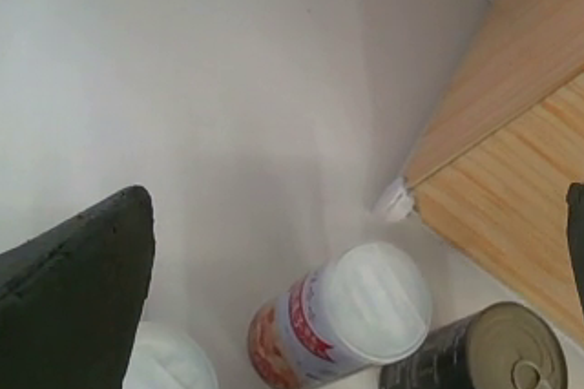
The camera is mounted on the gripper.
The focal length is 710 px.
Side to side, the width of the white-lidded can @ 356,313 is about 2 inches.
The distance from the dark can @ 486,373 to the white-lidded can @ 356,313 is 4 inches.
